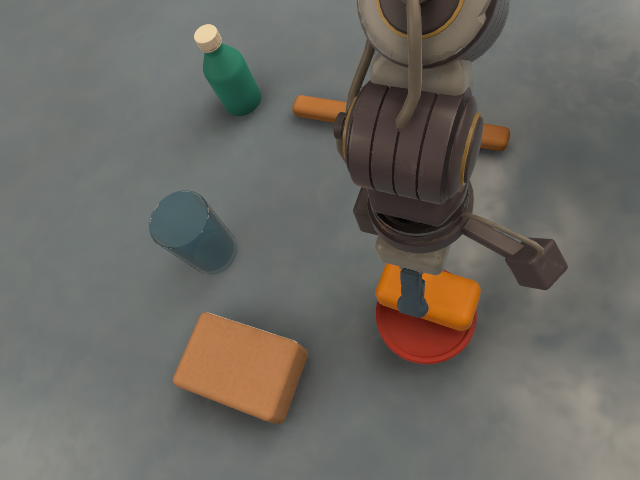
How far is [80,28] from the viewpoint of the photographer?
38.05 inches

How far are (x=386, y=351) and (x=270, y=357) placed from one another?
0.134 metres

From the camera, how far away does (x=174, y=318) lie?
69.3 cm

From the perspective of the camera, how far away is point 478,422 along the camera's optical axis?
563 millimetres

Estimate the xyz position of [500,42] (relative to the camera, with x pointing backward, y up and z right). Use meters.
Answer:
(-0.746, 0.277, 0.253)

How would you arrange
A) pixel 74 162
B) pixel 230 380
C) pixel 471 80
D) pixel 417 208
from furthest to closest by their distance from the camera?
pixel 74 162 > pixel 230 380 > pixel 417 208 > pixel 471 80

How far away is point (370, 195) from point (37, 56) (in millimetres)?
888

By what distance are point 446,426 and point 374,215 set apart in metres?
0.320

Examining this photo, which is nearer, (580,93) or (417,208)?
(417,208)

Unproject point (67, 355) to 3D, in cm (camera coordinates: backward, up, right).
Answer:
(-70.7, -15.3, -33.5)

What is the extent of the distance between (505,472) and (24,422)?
0.585 m

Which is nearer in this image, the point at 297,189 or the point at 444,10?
the point at 444,10

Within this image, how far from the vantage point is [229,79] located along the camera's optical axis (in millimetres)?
726

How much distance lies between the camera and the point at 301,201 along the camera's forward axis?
71.8 centimetres

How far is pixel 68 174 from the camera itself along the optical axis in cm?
83.3

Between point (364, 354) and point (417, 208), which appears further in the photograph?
point (364, 354)

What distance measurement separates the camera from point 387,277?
546 mm

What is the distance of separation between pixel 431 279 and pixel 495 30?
308mm

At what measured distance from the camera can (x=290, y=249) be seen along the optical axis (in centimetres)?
69.4

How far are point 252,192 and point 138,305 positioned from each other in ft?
0.709

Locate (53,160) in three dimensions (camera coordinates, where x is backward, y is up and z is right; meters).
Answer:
(-0.853, 0.127, -0.427)

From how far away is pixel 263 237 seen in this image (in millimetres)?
710

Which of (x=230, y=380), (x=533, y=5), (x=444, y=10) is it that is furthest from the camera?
(x=533, y=5)
